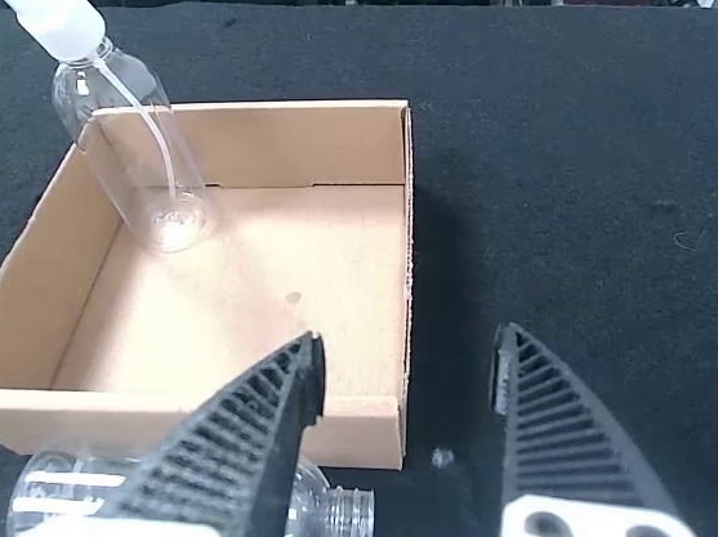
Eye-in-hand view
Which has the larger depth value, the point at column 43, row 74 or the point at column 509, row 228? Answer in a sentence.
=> Of the point at column 43, row 74 and the point at column 509, row 228, the camera is farther from the point at column 43, row 74.
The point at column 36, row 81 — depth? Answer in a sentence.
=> The range from the camera to the point at column 36, row 81 is 36.1 cm.
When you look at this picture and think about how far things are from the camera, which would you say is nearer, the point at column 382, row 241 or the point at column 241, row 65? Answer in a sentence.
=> Weighing the point at column 382, row 241 against the point at column 241, row 65 for camera distance, the nearer is the point at column 382, row 241.
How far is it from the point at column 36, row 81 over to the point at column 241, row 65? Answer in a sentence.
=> The 3D distance between the point at column 36, row 81 and the point at column 241, row 65 comes to 12.8 cm.
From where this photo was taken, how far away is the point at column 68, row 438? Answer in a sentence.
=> The point at column 68, row 438 sits 20.0 cm from the camera.
